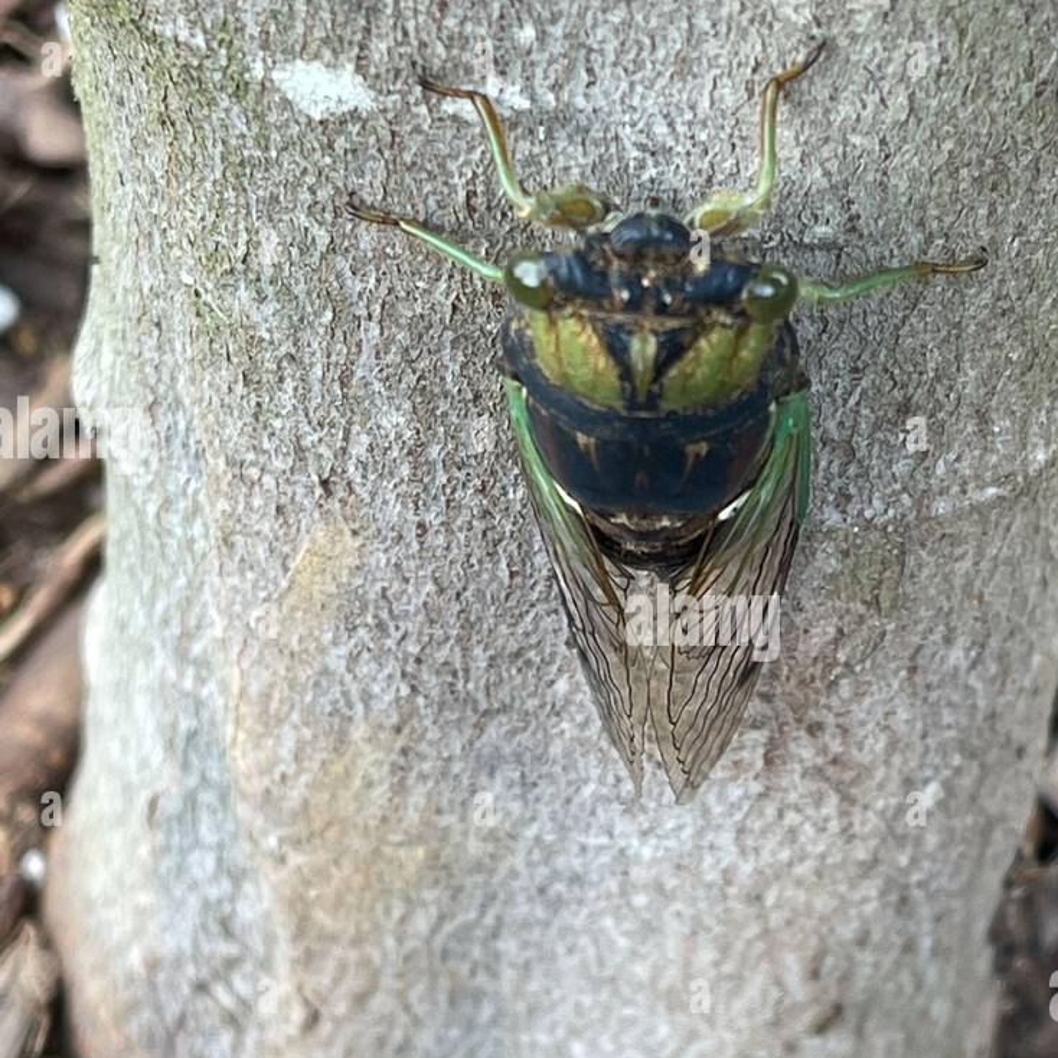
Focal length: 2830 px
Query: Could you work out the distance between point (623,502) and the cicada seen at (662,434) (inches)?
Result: 0.3 in.
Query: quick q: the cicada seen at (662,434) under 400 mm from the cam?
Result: Yes.
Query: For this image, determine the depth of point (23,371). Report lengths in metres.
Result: 0.410 m.
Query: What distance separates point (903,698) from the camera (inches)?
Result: 10.8 in.
